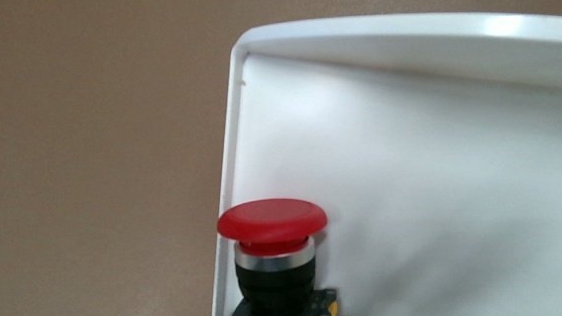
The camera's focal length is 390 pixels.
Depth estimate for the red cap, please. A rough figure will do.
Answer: Approximately 130mm.
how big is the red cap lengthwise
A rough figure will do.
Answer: Best guess, 38mm.
